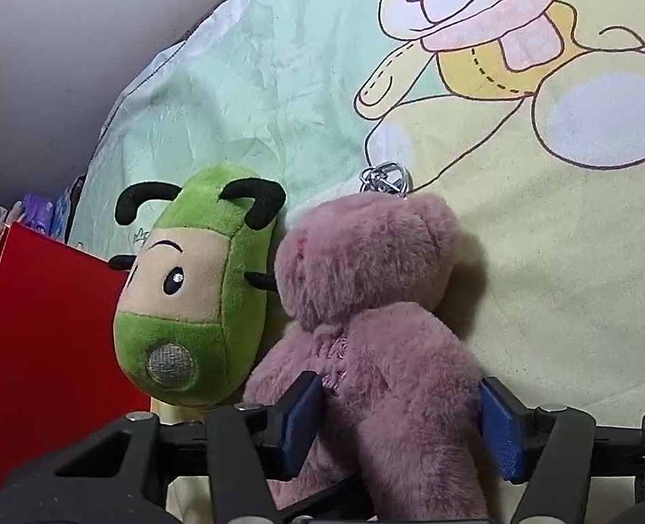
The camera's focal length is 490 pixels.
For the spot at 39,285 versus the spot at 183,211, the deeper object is the spot at 39,285.
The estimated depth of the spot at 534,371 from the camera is 6.2 inches.
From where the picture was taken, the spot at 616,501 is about 4.4 inches away.
